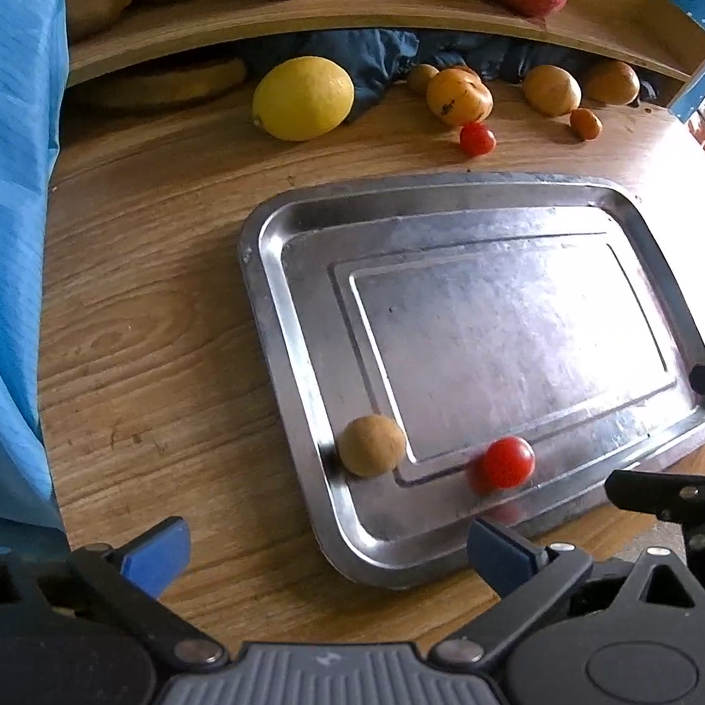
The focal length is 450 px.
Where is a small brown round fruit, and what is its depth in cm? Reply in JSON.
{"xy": [372, 446], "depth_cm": 16.7}
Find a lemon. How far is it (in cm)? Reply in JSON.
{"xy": [303, 98], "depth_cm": 20.5}
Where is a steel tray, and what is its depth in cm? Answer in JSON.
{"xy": [505, 200], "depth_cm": 23.7}
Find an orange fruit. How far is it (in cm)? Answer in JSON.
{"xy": [458, 96], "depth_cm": 23.1}
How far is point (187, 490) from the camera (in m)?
0.176
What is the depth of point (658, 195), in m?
0.273
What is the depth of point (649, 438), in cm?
20.6
